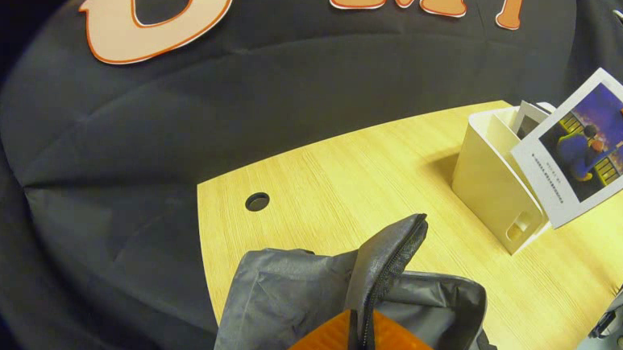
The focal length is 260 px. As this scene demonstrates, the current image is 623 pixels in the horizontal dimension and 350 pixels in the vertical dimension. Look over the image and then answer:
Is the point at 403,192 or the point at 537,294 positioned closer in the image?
the point at 537,294

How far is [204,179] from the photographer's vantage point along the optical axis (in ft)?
2.128

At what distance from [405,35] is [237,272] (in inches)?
27.20

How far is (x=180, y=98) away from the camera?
468 mm

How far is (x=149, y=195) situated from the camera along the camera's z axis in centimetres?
59.2

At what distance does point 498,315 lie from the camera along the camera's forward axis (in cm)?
29.0

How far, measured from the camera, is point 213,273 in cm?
45.7

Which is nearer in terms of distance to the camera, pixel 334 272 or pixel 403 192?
pixel 334 272

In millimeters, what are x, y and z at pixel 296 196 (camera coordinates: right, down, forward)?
(-35, 54, 576)

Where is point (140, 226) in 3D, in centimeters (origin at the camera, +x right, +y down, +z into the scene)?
(-51.2, 14.3, 62.7)

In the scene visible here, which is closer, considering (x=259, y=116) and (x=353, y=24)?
(x=353, y=24)

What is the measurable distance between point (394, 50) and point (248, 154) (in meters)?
0.471

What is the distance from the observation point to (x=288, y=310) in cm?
34.3

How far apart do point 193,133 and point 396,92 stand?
538 mm

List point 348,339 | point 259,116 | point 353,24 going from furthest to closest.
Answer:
point 259,116 > point 353,24 > point 348,339

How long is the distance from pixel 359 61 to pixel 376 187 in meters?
0.343

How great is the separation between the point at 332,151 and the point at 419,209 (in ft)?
0.951

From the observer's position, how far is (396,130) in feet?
2.366

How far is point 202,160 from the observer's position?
60.7 centimetres

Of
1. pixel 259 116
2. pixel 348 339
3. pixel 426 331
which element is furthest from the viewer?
pixel 259 116

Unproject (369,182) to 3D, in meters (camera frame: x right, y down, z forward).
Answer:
(0.132, 0.018, 0.578)

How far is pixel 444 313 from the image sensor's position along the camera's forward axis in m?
0.300

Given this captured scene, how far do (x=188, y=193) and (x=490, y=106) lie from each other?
1077 mm
